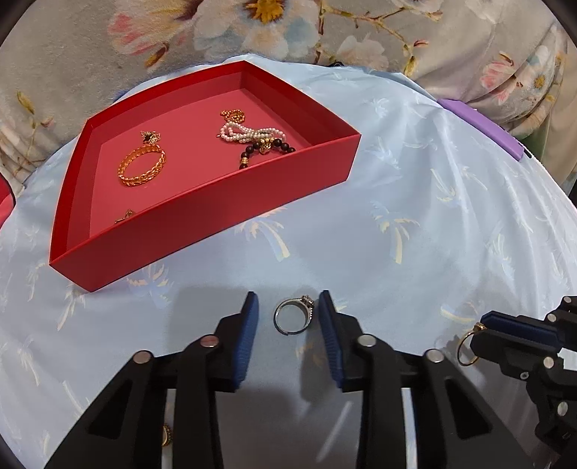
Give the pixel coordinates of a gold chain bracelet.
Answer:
[141,166]

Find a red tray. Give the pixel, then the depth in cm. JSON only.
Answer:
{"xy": [219, 215], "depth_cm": 14.6}

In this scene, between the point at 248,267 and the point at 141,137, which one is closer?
the point at 248,267

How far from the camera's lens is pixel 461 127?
32.1cm

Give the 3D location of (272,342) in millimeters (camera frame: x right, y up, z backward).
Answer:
(-8, -57, -112)

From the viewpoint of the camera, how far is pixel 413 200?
17.9 cm

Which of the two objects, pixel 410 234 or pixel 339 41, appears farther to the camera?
pixel 339 41

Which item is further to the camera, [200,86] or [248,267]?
[200,86]

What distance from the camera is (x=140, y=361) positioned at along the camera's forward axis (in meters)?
0.060

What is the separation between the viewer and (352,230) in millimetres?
160

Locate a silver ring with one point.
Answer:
[293, 315]

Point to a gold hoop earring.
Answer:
(165, 435)

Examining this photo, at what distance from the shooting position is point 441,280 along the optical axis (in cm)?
13.1

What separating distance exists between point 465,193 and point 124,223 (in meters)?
0.293

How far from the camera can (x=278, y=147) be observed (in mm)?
215

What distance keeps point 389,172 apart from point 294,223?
11.6 cm

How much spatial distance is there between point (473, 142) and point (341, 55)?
0.305 metres

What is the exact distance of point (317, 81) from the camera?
295 mm

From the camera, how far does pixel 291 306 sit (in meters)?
0.125

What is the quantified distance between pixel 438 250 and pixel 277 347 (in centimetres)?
13.1

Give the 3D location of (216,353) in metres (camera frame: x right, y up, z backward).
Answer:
(-0.026, -0.042, -0.072)
